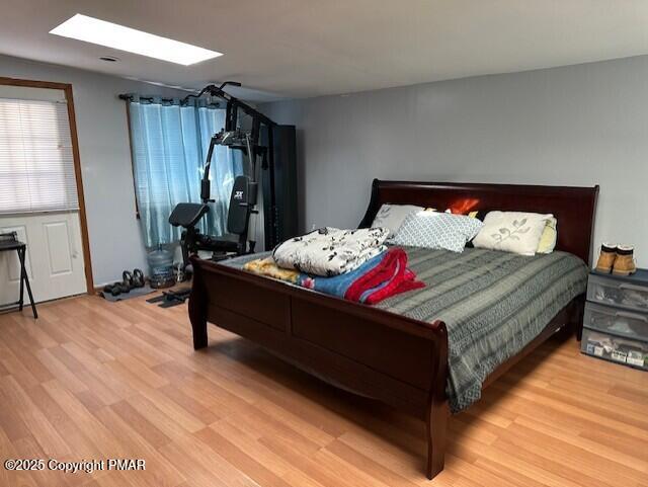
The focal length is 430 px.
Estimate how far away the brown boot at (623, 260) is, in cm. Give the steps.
Opposite edges: (623, 245), (623, 275)
Actual span ~ 19.7 cm
Span in the image = 275 - 245 = 30 px
Depth = focal length * actual span / span in the image = 430 * 19.7 / 30 = 282.4 cm
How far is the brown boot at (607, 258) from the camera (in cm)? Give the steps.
Opposite edges: (610, 244), (602, 272)
Actual span ~ 20.1 cm
Span in the image = sqrt((610 - 602)**2 + (272 - 244)**2) = 29 px
Depth = focal length * actual span / span in the image = 430 * 20.1 / 29 = 298.0 cm
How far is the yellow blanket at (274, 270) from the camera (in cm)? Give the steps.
Opposite edges: (246, 263), (299, 276)
Actual span ~ 33.9 cm
Span in the image = sqrt((299 - 246)**2 + (276 - 263)**2) = 55 px
Depth = focal length * actual span / span in the image = 430 * 33.9 / 55 = 265.0 cm
